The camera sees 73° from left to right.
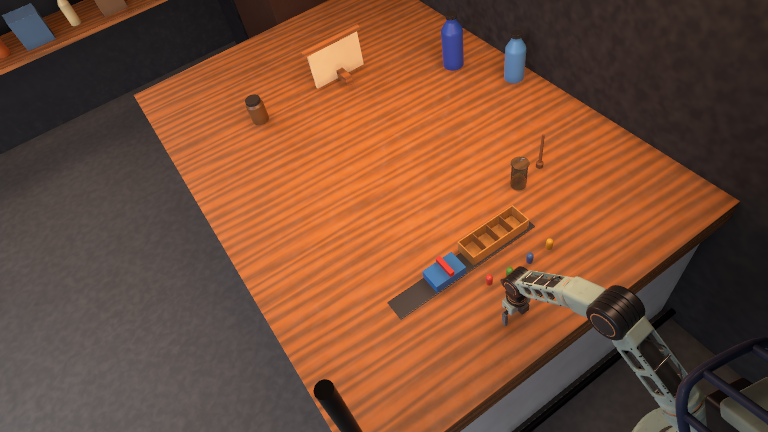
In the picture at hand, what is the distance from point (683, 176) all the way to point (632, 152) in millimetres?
222

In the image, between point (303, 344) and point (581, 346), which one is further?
point (581, 346)

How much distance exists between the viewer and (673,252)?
1.936 m

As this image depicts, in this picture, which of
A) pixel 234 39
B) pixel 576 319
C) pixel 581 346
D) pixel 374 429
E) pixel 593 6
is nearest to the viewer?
pixel 374 429

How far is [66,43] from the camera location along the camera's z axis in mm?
3673

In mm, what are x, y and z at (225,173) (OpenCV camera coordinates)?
(-768, -206, 2541)

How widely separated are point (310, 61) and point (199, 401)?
1.934 metres

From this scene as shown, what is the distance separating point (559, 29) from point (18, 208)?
4.077 metres

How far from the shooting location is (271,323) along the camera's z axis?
6.561 feet

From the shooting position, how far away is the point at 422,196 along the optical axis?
227.4cm

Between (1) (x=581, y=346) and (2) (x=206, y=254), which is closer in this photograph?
(1) (x=581, y=346)

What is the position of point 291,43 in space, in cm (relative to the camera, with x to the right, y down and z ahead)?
(-55.5, -103.5, 314.6)

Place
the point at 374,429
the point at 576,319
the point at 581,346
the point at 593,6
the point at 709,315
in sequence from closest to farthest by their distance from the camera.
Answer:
1. the point at 374,429
2. the point at 576,319
3. the point at 593,6
4. the point at 581,346
5. the point at 709,315

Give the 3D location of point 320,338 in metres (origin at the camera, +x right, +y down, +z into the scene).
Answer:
(-0.234, 0.451, 1.932)

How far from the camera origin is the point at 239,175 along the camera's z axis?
2518 mm

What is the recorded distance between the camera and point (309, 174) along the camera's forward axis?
2454 mm

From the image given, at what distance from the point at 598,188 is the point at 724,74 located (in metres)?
0.592

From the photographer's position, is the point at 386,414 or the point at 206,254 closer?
the point at 386,414

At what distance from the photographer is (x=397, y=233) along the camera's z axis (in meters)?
2.172

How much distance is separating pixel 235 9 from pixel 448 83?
2.341 meters

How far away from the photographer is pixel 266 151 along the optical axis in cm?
259.4

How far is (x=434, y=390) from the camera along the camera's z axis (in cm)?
175.4

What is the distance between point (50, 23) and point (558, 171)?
3.786 m
